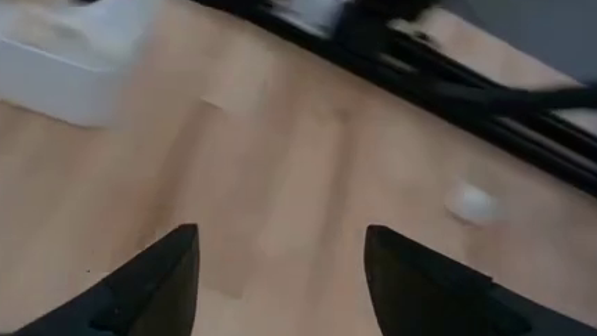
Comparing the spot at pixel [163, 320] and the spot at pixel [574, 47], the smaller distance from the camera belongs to the spot at pixel [163, 320].
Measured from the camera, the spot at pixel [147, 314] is 6.4 centimetres away.
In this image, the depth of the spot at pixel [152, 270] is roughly 7.7 centimetres.
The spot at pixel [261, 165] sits 37.9 centimetres from the camera.
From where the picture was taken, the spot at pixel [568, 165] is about 52.8 centimetres away.
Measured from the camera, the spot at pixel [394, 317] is 9.3 centimetres away.
